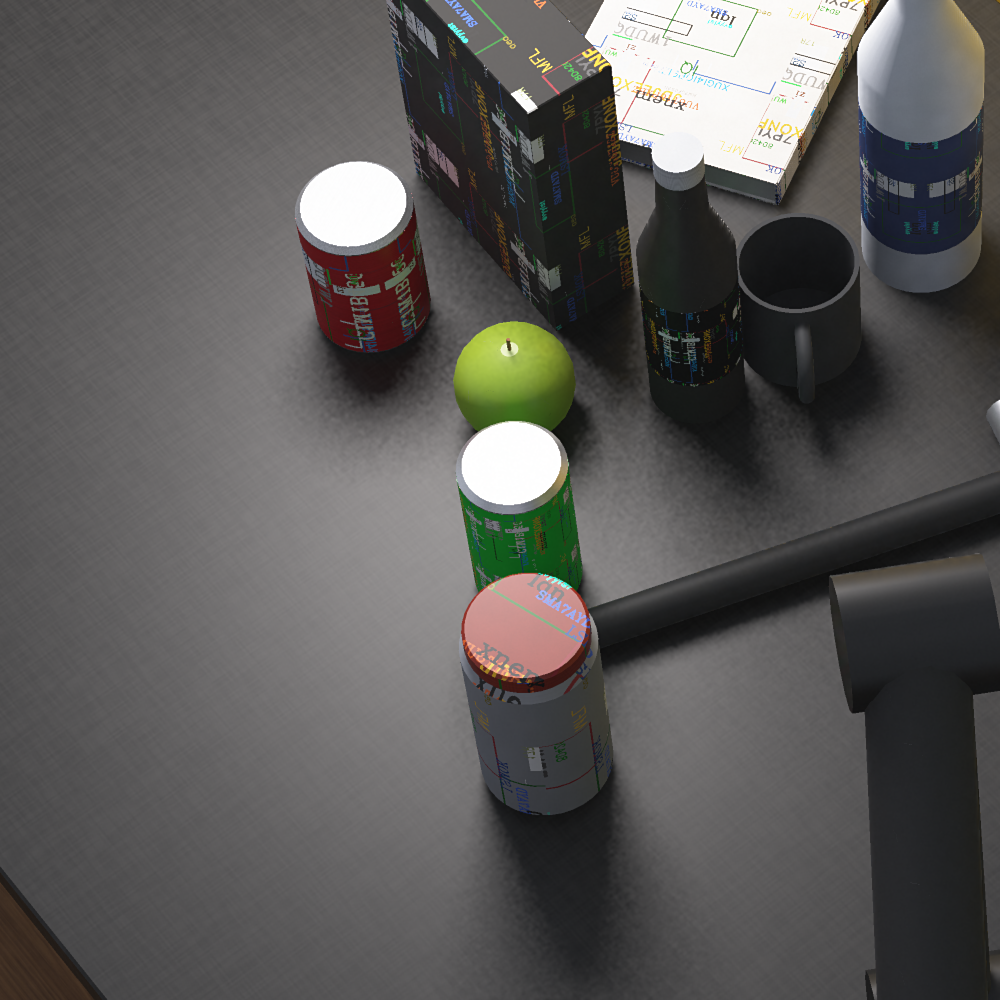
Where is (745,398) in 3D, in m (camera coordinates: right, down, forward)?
(0.153, -0.063, 2.413)

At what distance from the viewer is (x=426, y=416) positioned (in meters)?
2.428

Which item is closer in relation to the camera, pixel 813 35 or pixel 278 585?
pixel 278 585

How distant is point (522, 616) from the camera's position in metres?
2.158

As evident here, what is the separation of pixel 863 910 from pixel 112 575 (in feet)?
1.691

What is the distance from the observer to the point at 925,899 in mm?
1736

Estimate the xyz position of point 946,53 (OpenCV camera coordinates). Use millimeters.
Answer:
(263, -263, 2277)

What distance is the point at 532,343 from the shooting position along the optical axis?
93.21 inches

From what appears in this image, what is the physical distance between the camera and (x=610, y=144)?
2.347 meters

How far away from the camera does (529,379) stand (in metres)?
2.357

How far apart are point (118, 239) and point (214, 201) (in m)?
0.068

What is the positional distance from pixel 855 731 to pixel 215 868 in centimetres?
38.4

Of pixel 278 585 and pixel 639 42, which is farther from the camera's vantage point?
pixel 639 42

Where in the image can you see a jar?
(536, 693)

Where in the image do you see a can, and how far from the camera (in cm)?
(363, 256), 237.2 cm

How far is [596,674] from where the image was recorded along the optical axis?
2.173 metres

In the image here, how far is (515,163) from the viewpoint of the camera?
2.345 m

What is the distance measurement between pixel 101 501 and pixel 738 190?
460mm

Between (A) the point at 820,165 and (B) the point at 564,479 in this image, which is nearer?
(B) the point at 564,479
